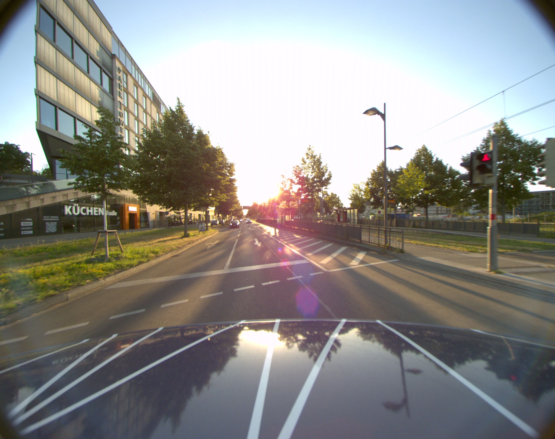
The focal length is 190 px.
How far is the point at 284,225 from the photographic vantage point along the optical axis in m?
31.3

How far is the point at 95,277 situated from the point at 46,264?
4128 millimetres

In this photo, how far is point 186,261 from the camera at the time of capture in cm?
864

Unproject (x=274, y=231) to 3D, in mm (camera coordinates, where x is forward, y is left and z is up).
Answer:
(24574, 546, -1253)

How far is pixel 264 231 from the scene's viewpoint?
2566cm

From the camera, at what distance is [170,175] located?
1409 cm

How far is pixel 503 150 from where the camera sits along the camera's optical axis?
21247 mm

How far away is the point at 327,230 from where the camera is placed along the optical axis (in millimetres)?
14618

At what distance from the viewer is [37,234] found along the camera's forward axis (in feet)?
58.4

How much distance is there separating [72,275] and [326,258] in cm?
834

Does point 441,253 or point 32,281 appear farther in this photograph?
point 441,253

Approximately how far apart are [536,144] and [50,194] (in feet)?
165

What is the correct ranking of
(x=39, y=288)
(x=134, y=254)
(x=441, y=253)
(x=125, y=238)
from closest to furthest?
(x=39, y=288) → (x=441, y=253) → (x=134, y=254) → (x=125, y=238)

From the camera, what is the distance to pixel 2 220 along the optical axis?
50.4 feet

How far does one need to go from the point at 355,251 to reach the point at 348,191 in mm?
24795

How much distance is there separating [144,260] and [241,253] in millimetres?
4088

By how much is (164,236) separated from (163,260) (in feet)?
41.6

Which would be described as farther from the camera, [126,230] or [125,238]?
[126,230]

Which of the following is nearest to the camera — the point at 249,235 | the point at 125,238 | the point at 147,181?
the point at 147,181

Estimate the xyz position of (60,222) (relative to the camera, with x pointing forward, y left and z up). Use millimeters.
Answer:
(19840, 22209, -91)

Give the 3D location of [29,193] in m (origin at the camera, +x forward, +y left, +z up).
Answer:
(18.47, 23.58, 2.71)

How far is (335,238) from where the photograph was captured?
42.5 ft

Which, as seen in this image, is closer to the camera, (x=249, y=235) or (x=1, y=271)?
(x=1, y=271)
